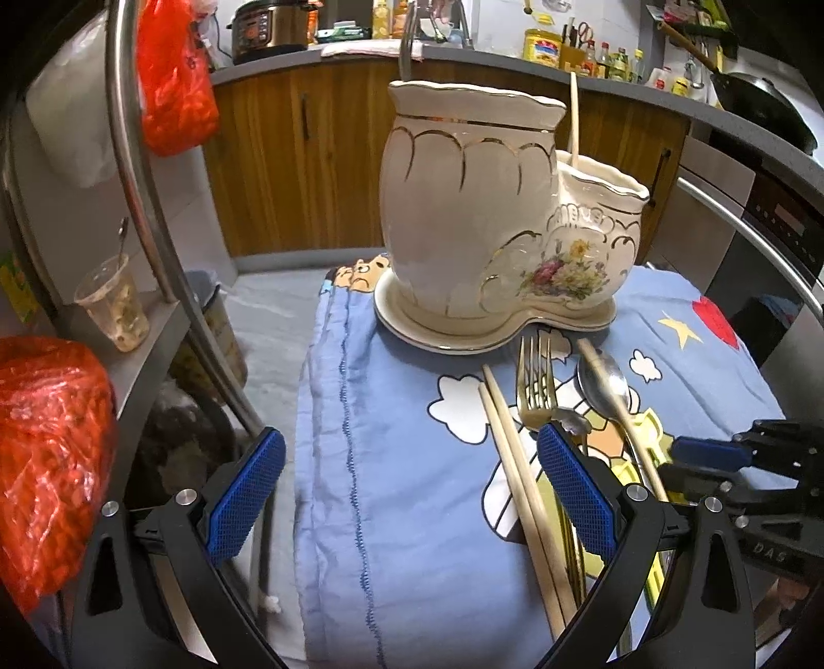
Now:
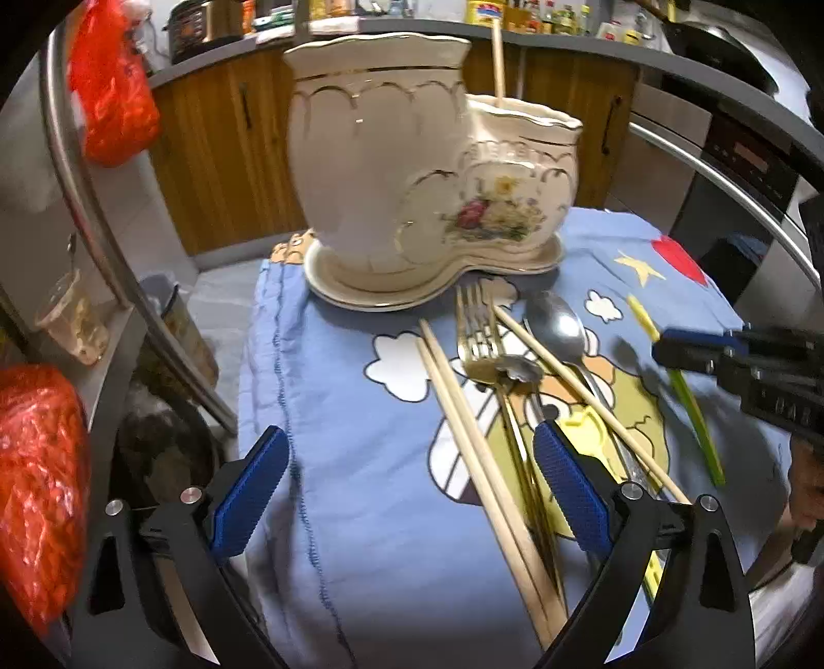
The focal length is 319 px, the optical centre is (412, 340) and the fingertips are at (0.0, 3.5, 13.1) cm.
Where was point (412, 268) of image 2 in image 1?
[484, 317]
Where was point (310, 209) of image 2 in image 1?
[395, 245]
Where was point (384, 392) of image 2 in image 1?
[446, 432]
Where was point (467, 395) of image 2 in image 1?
[523, 442]
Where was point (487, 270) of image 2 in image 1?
[548, 323]
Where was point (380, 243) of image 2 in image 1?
[462, 291]
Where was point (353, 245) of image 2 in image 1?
[434, 288]
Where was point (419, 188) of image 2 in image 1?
[509, 246]
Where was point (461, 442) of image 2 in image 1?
[513, 484]
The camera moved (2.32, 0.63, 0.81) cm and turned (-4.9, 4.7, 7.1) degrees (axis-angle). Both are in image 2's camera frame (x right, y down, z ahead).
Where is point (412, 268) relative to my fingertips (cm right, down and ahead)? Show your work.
Same point in image 1: (484, 317)
Lens distortion: small
Corrected for the turn = (484, 317) rotated by (4.9, -4.7, -7.1) degrees = (453, 283)
Parallax in x = 453 − 412 = 41 px
Pixels from centre = 453 − 412 = 41 px
Depth = (focal length × move right − pixels from centre × move ahead) / parallax = (319 × 2.32 − 41 × 0.81) / 41 = (740.08 − 33.21) / 41 = 706.87 / 41 = 17.2 cm
Right of the camera = (x − centre x) × depth / focal length = (412 − 412) × 17.2 / 319 = 0.0 cm
Down from the camera = (y − centre y) × depth / focal length = (268 − 340) × 17.2 / 319 = -3.9 cm
From the fingertips = (right, down, depth) − fingertips = (0.0, -3.9, 17.2) − (0.0, 3.5, 13.1) = (0.0, -7.4, 4.1) cm
Between the fingers? no
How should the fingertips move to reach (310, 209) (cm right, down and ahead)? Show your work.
Same point in image 1: (395, 245)
Lens distortion: too large to triangulate
Estimated depth ≈ 13.8 cm
Right of the camera ≈ -4.9 cm
Down from the camera ≈ -6.3 cm
From the fingertips = (right, down, depth) − fingertips = (-4.9, -6.3, 13.8) − (0.0, 3.5, 13.1) = (-4.9, -9.8, 0.7) cm
Between the fingers? no
